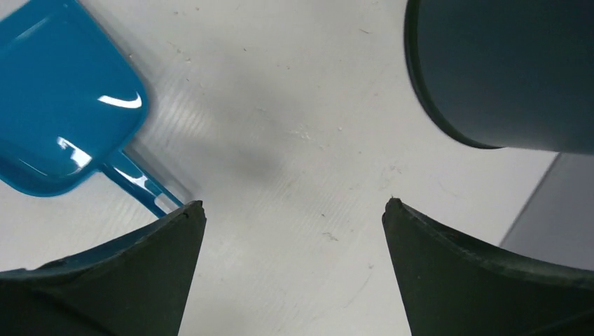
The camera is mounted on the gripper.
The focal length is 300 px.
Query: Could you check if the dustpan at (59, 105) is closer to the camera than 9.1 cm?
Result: No.
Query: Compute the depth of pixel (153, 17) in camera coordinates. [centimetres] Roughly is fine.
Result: About 23 cm.
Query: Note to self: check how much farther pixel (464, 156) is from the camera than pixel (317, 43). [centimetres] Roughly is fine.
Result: About 6 cm.
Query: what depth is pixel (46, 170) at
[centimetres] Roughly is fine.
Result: About 23 cm.
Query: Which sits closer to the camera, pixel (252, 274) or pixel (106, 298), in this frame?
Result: Pixel (106, 298).
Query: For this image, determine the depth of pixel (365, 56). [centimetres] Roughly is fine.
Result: About 28 cm.
